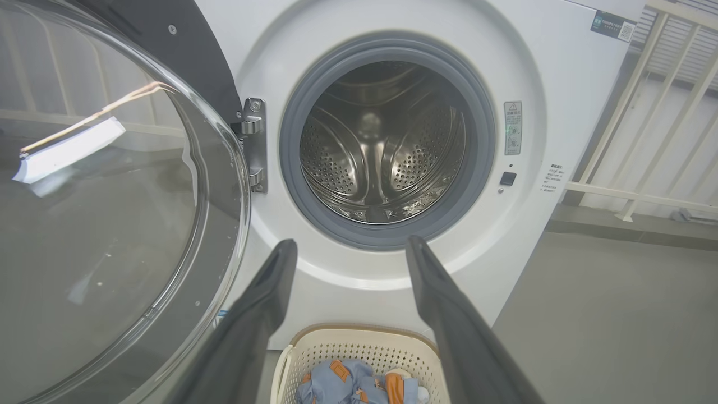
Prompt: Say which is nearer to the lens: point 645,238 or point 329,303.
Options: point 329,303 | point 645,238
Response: point 329,303

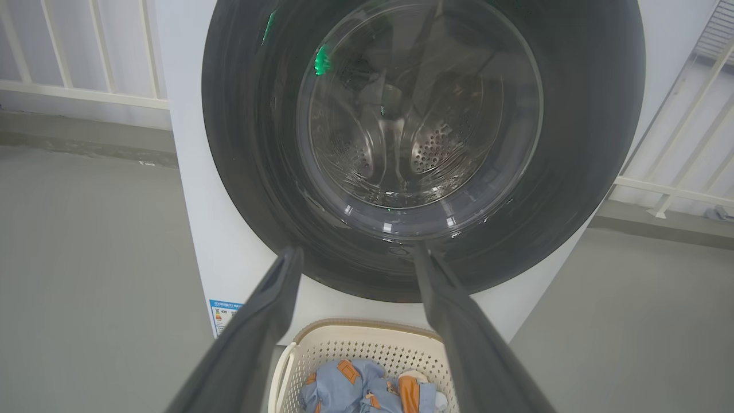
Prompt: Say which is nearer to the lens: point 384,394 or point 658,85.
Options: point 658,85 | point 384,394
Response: point 658,85

